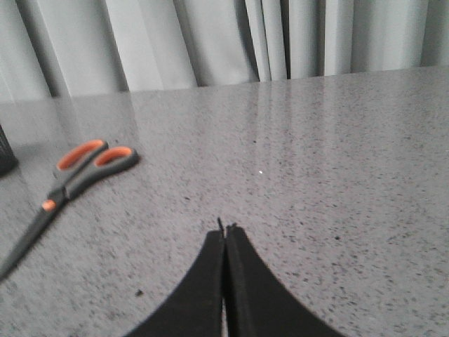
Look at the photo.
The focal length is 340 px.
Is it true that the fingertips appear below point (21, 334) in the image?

no

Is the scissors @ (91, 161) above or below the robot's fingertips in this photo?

above

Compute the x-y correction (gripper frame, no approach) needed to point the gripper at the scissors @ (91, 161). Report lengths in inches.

left: 5.5, down: 2.3

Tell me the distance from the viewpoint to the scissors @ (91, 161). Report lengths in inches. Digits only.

14.4

